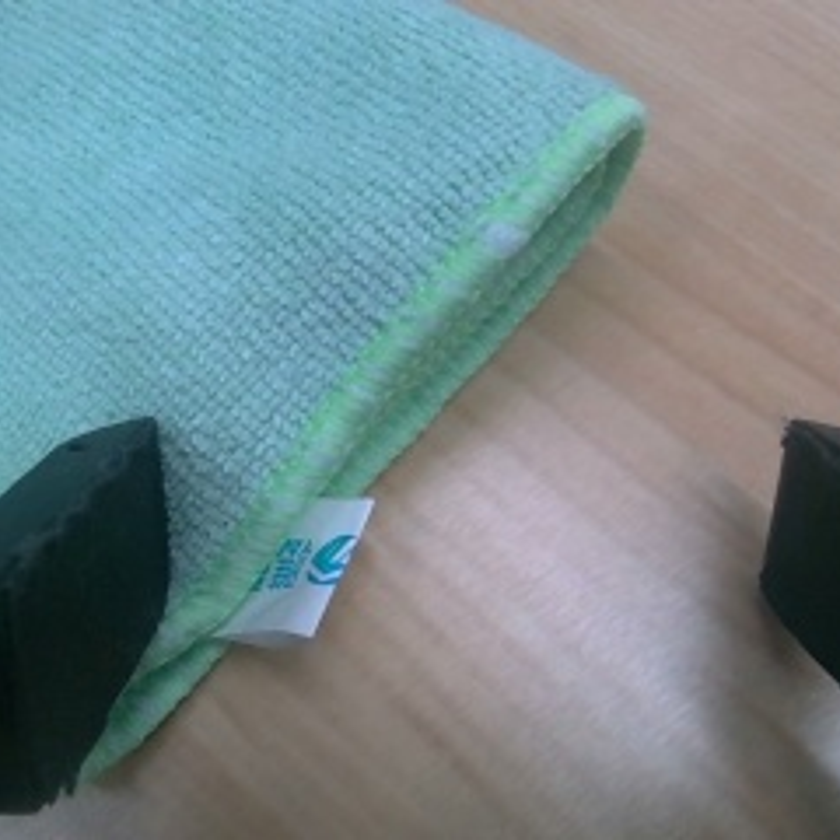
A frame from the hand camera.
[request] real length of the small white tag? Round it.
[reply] Looks like 2 cm.
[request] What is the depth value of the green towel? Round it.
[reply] The green towel sits about 10 cm away.
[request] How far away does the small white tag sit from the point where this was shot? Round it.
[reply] The small white tag sits about 9 cm away.
